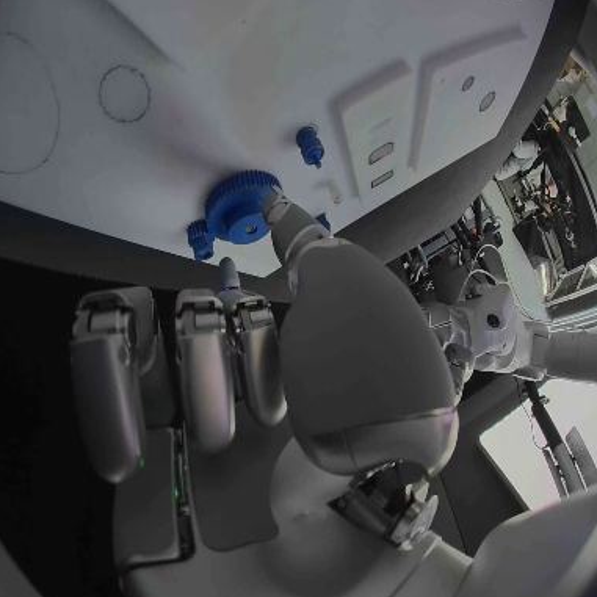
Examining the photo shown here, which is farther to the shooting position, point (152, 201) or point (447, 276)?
point (447, 276)

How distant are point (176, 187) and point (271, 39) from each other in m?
0.085

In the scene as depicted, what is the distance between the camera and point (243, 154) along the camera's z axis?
107mm

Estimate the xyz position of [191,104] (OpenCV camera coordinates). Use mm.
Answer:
(-47, -67, 68)

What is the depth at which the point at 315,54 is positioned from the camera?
0.069 metres

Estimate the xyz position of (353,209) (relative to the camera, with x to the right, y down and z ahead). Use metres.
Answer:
(0.063, -0.080, 0.226)

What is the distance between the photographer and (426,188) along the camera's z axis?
0.879 ft

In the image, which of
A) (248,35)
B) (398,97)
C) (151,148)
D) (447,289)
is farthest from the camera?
(447,289)

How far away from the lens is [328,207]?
0.202m

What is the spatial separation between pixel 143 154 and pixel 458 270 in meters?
1.735

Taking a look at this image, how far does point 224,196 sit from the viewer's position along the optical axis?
0.119 metres

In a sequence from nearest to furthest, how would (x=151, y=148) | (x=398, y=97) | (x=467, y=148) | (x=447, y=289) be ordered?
(x=151, y=148), (x=398, y=97), (x=467, y=148), (x=447, y=289)

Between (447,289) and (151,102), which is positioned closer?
(151,102)

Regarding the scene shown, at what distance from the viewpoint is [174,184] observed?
0.337 feet

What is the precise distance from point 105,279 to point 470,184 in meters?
0.590

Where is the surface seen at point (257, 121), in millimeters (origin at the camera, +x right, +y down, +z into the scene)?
(-21, -73, 92)

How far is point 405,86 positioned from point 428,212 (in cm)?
34.2

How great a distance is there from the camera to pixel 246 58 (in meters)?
0.060

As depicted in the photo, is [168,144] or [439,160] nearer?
[168,144]

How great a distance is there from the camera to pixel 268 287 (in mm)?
377

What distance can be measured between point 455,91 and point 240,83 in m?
0.152

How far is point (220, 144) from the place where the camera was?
9.5 centimetres
